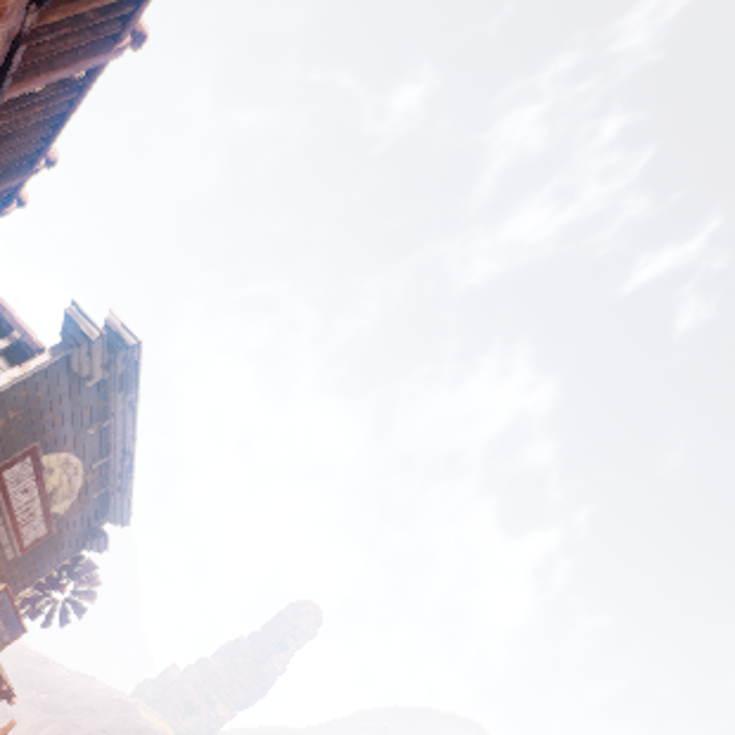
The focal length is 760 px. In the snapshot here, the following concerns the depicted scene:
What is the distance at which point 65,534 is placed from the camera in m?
19.0

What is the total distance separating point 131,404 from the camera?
15740 millimetres

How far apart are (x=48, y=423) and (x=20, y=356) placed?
2096 millimetres

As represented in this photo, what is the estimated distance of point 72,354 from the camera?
518 inches

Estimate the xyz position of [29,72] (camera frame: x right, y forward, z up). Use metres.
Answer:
(-1.70, 4.02, 1.41)

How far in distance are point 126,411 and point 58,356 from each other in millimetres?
3078

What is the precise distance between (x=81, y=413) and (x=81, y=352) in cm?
247

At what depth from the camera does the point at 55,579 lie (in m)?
24.0

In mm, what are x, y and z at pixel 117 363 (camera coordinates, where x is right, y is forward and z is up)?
(-4770, 14352, -65)

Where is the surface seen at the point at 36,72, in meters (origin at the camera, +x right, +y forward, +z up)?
(-1.67, 4.04, 1.42)

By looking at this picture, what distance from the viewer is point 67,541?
1952 cm

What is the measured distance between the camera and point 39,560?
1896cm

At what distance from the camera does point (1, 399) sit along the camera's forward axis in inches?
496

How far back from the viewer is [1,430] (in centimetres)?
1323

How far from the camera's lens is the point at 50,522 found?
1777 cm

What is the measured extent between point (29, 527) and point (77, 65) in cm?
1536

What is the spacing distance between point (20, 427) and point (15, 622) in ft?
14.4
